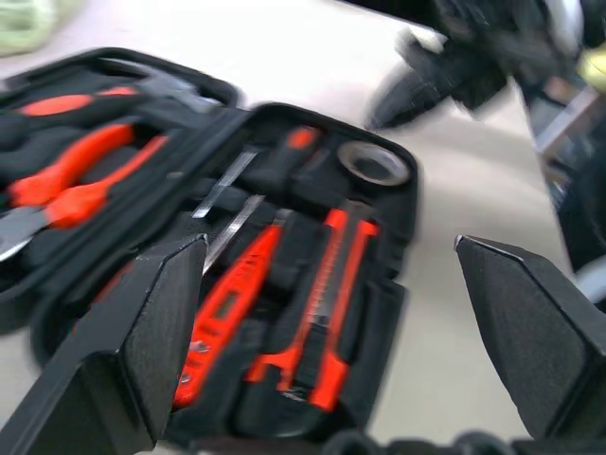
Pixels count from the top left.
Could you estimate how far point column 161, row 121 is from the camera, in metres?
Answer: About 0.256m.
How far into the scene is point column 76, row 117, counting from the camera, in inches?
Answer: About 9.4in.
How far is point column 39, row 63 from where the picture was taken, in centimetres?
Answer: About 29.5cm.
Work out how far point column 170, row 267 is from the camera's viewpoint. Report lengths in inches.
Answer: About 3.1in.
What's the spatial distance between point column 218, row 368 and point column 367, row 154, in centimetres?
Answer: About 19.7cm.
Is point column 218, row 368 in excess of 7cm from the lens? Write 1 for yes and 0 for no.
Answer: 1
